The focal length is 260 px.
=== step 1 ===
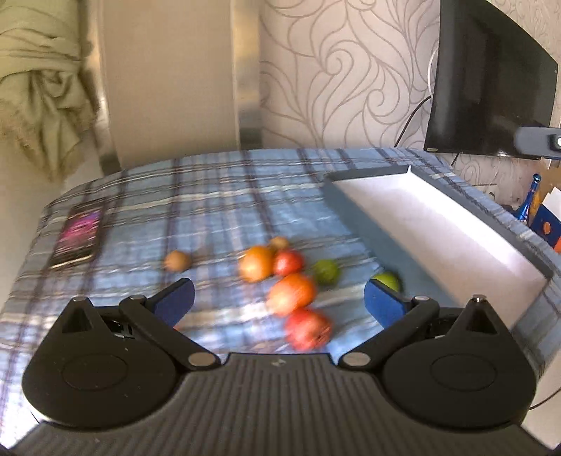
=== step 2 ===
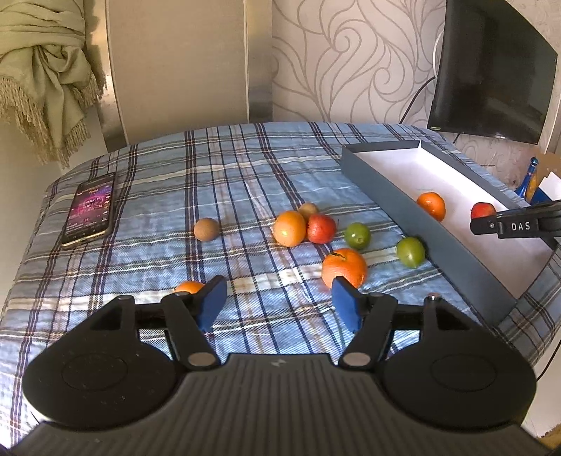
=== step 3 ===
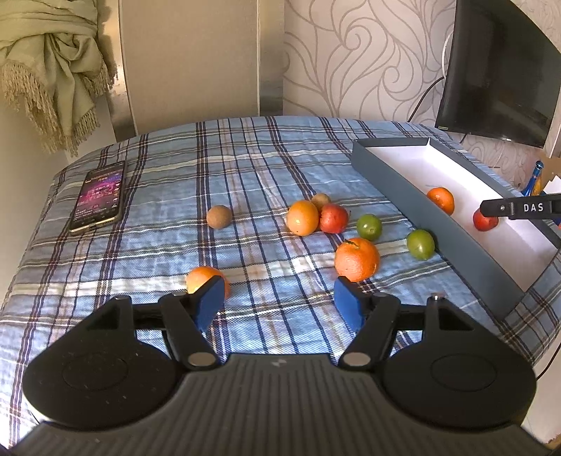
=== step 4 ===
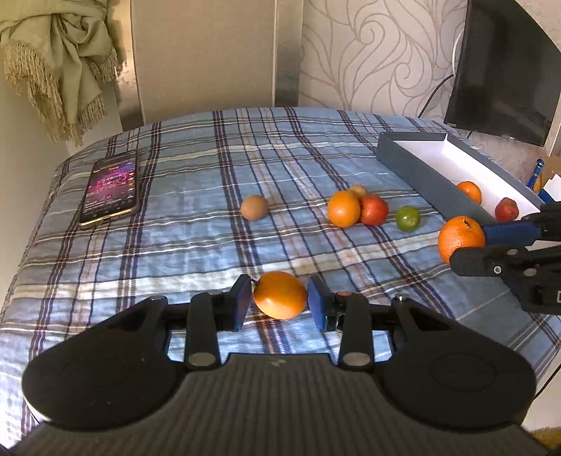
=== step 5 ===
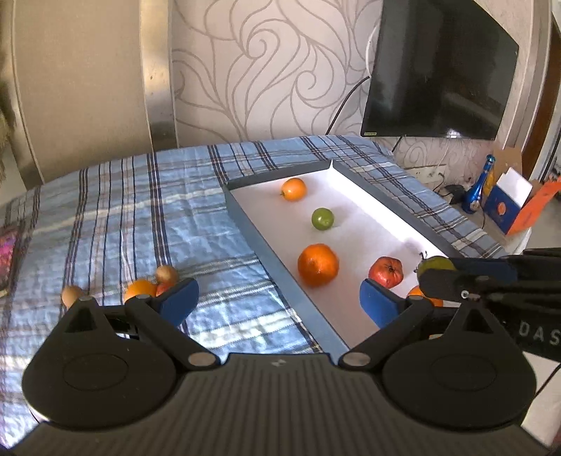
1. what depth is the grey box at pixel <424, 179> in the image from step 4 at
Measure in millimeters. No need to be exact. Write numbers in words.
Two hundred eighty-two millimetres
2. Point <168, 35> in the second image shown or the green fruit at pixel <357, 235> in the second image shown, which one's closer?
The green fruit at pixel <357, 235> in the second image shown
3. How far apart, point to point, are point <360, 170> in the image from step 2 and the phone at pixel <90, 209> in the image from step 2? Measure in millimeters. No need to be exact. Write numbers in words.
Three hundred seventy-three millimetres
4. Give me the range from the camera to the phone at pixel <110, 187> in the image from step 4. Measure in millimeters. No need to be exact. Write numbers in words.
Two hundred seventy-five millimetres
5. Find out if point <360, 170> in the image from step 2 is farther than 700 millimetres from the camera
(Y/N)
N
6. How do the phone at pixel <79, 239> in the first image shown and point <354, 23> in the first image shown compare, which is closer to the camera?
The phone at pixel <79, 239> in the first image shown
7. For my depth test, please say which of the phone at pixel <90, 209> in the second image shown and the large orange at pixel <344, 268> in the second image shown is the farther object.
The phone
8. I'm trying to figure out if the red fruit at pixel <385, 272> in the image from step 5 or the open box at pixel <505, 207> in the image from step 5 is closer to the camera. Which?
The red fruit
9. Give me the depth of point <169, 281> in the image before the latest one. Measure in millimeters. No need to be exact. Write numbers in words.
One hundred ninety-two millimetres
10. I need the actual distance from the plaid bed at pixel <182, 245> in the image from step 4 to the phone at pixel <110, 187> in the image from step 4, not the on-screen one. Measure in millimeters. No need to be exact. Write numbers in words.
One hundred forty-nine millimetres
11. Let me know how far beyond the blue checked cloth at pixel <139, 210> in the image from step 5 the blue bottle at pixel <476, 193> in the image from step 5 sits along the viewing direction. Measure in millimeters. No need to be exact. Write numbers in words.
Six hundred fifty-seven millimetres
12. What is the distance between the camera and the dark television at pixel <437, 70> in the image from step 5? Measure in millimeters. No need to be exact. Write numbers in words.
Five hundred seventy-five millimetres
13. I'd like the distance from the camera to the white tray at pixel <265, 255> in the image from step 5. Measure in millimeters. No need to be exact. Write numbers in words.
Two hundred forty-three millimetres
